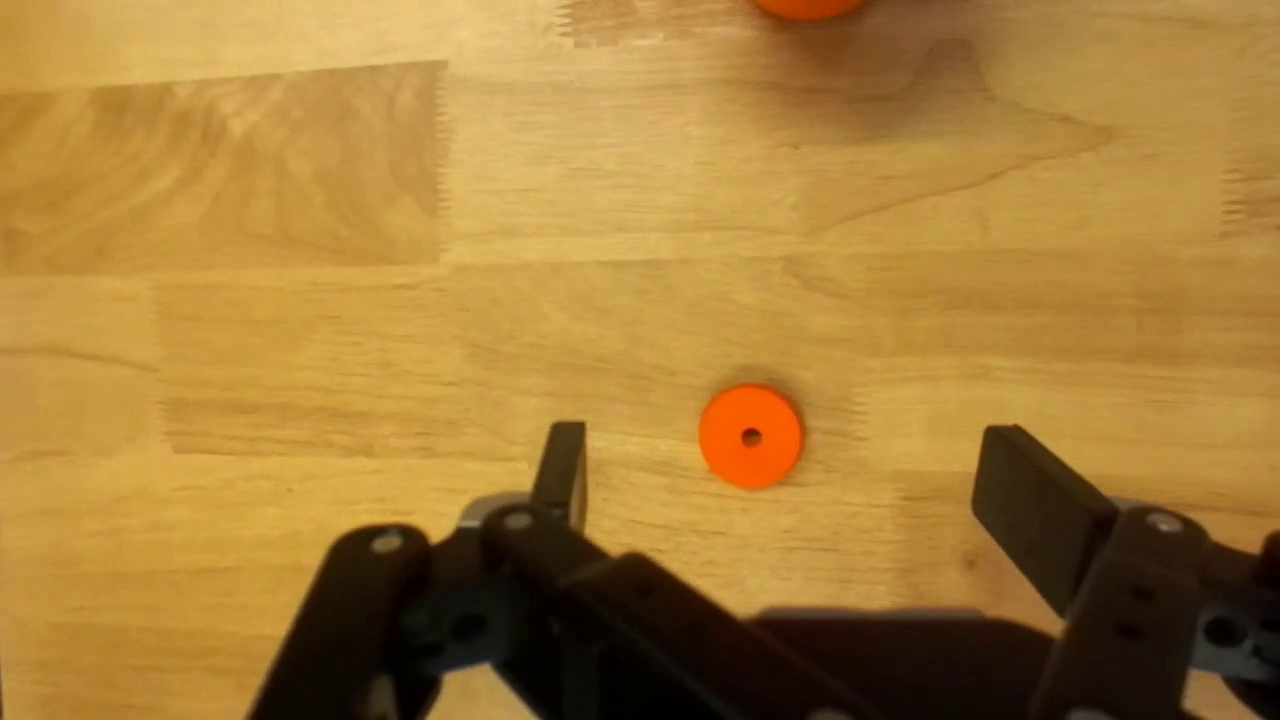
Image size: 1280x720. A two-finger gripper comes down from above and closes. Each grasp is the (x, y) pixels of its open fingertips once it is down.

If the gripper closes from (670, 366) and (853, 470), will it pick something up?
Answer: Yes

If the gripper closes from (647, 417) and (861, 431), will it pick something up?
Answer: Yes

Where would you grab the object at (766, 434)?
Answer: [[673, 421], [831, 447]]

